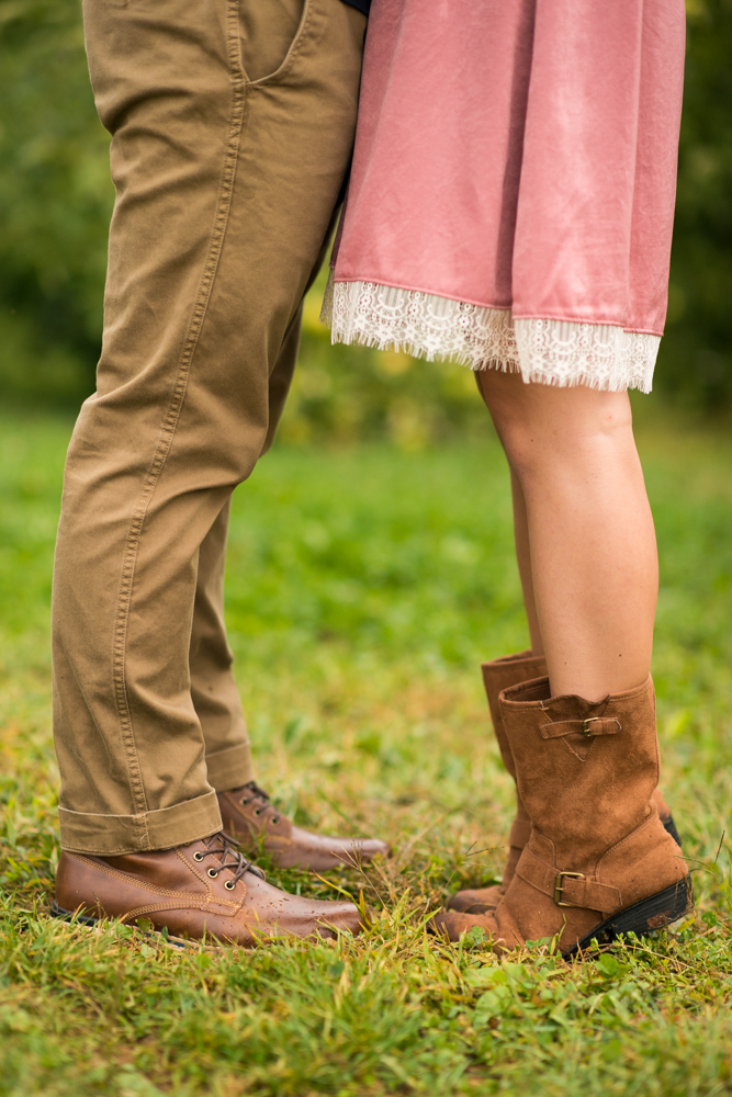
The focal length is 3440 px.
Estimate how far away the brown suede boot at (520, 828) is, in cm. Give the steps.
Edge pixels: (496, 658), (494, 906)
Real size parallel to the image plane ≈ 25.8 cm
Size in the image = √((496 − 494)² + (906 − 658)²) = 248 px
Distance from the camera = focal length × real size / size in the image = 3440 × 25.8 / 248 = 357.9 cm
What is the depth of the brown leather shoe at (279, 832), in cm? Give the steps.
Edge pixels: (217, 793), (365, 862)
Real size parallel to the image plane ≈ 17.4 cm
Size in the image = √((365 − 217)² + (862 − 793)²) = 163 px
Distance from the camera = focal length × real size / size in the image = 3440 × 17.4 / 163 = 367.2 cm
